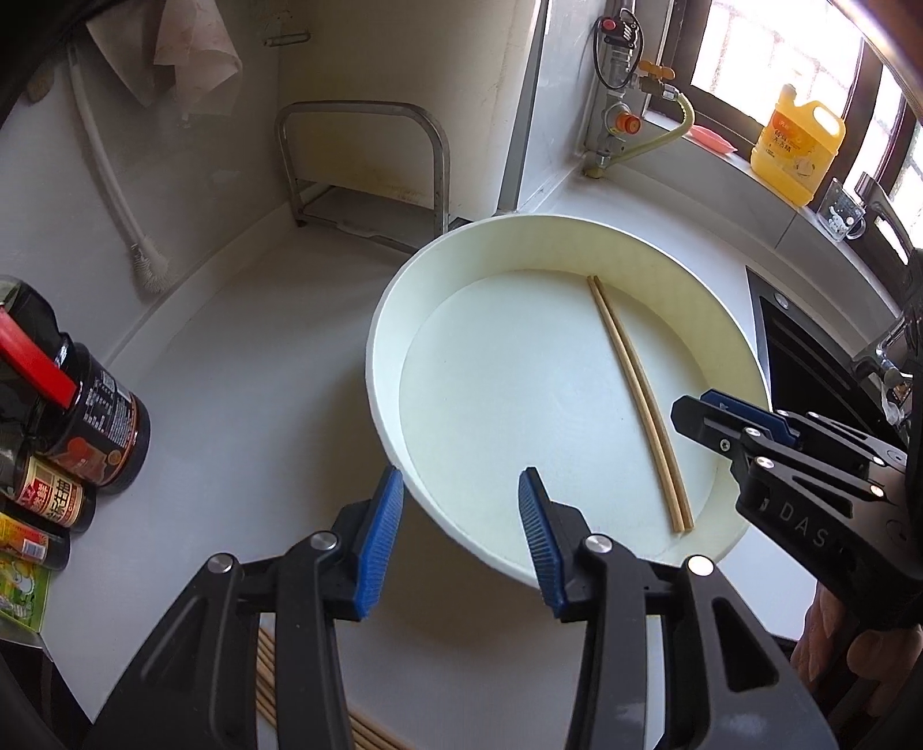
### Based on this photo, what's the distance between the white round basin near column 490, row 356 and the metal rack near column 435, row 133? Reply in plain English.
The direct distance between the white round basin near column 490, row 356 and the metal rack near column 435, row 133 works out to 18cm.

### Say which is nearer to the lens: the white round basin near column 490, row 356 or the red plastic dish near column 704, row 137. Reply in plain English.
Between the white round basin near column 490, row 356 and the red plastic dish near column 704, row 137, the one closer to the camera is the white round basin.

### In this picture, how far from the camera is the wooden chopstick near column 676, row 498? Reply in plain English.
The distance between the lens and the wooden chopstick near column 676, row 498 is 20cm.

